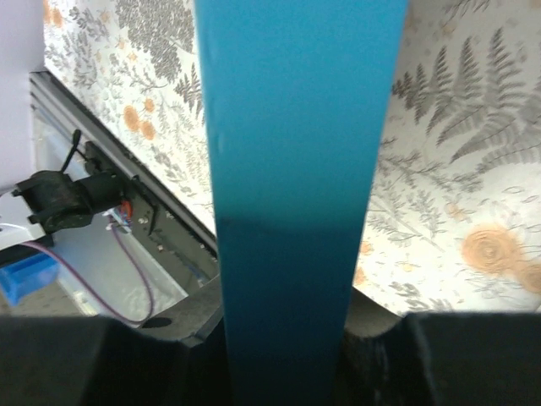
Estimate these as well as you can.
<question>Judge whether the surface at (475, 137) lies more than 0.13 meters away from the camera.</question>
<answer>Yes.</answer>
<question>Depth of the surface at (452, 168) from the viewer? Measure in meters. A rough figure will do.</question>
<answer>About 0.30 meters.</answer>
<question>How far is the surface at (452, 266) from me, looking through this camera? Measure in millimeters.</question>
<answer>About 328 millimeters.</answer>
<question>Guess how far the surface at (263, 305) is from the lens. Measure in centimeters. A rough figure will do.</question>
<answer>About 7 centimeters.</answer>
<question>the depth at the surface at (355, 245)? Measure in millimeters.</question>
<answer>About 60 millimeters.</answer>
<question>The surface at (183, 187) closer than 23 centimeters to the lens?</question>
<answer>No.</answer>
